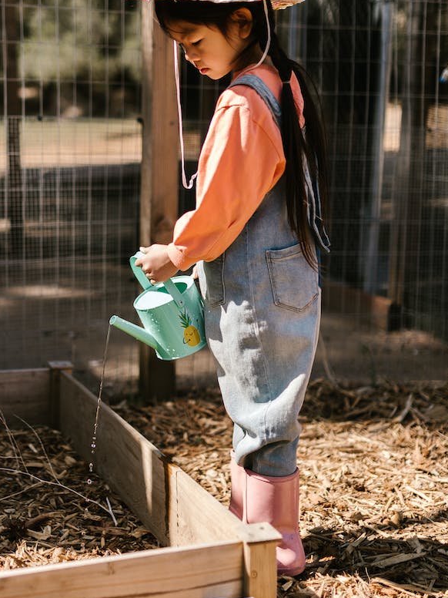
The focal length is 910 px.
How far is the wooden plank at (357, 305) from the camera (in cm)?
519.5
